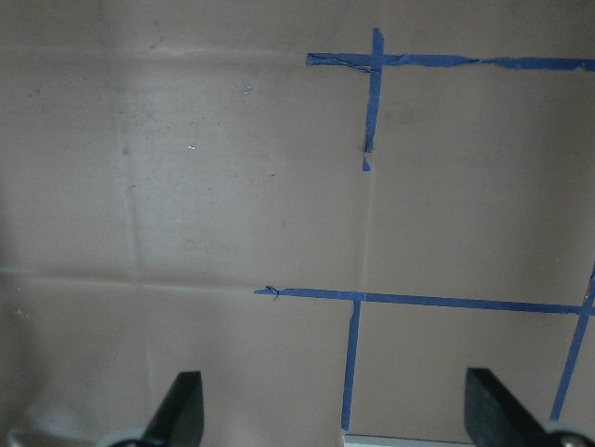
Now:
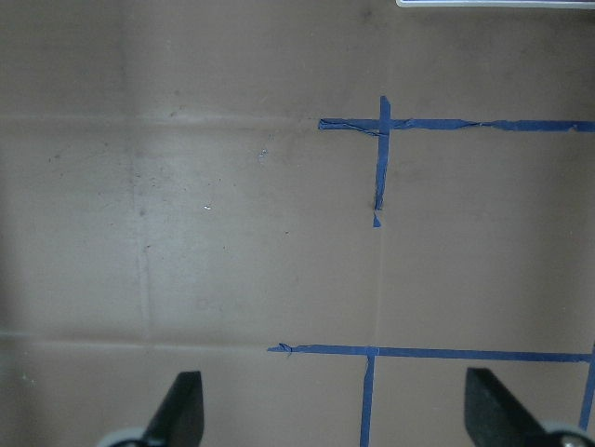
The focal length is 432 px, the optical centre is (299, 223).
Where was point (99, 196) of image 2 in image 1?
[82, 133]
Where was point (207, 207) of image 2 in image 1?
[191, 146]
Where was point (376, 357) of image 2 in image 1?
[362, 302]
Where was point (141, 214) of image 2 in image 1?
[125, 153]
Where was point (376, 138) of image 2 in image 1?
[368, 75]
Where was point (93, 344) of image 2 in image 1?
[83, 282]
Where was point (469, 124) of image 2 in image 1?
[468, 61]
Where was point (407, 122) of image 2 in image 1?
[401, 58]
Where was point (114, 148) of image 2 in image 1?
[94, 83]
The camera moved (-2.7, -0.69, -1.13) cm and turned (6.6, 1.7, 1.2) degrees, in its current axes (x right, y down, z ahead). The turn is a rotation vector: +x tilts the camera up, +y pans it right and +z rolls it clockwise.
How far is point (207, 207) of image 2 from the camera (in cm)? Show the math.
In image 1: (191, 146)
Lens distortion: small
Without the rotation = (191, 146) rotated by (-6.6, -1.7, -1.2) degrees = (178, 199)
Shift in x = 178 - 207 = -29 px
Pixels from centre = 178 - 299 = -121 px
Depth = (focal length * move right - pixels from centre * move ahead) / shift = (432 * (-2.7) - (-121) * (-1.13)) / (-29) = (-1166.4 - 136.73) / (-29) = -1303.13 / (-29) = 44.9 cm
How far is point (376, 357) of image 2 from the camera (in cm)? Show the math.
In image 1: (362, 302)
Lens distortion: small
Without the rotation = (362, 302) rotated by (-6.6, -1.7, -1.2) degrees = (353, 353)
Shift in x = 353 - 376 = -23 px
Pixels from centre = 353 - 299 = 54 px
Depth = (focal length * move right - pixels from centre * move ahead) / shift = (432 * (-2.7) - 54 * (-1.13)) / (-23) = (-1166.4 - (-61.02)) / (-23) = -1105.38 / (-23) = 48.1 cm
